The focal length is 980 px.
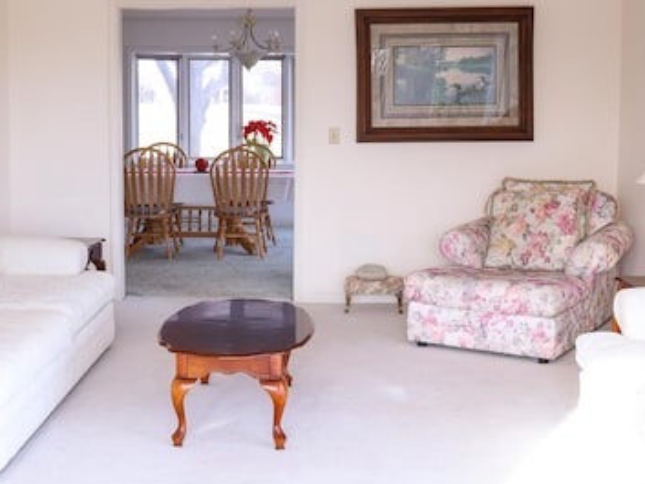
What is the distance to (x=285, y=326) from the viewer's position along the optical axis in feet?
13.1

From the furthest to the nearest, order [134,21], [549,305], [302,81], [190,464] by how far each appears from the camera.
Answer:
1. [134,21]
2. [302,81]
3. [549,305]
4. [190,464]

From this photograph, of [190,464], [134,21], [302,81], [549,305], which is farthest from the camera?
[134,21]

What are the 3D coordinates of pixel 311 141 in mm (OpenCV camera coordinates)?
(-72, -649, 6325)

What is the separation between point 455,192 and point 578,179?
2.56 feet

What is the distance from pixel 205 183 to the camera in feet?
29.9

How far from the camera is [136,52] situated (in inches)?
399

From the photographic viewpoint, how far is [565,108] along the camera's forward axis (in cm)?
633

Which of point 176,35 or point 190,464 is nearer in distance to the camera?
point 190,464

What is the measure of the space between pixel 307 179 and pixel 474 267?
1.32 meters

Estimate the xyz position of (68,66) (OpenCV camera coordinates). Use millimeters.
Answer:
(-1647, -1138, 6263)

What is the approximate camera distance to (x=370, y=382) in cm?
457

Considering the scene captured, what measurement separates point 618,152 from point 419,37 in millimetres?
1467

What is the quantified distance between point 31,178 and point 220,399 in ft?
9.15

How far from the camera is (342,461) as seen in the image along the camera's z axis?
354cm

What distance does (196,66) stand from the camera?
33.7 ft

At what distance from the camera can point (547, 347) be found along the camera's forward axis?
4.94m

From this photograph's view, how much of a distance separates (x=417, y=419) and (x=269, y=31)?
6697 mm

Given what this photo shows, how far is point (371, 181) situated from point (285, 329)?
2.60 metres

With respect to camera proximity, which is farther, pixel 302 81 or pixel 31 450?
pixel 302 81

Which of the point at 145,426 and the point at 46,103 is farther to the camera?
the point at 46,103

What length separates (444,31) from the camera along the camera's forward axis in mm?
6191

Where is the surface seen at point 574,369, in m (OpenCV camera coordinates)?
(1.22, 0.62, 4.84)
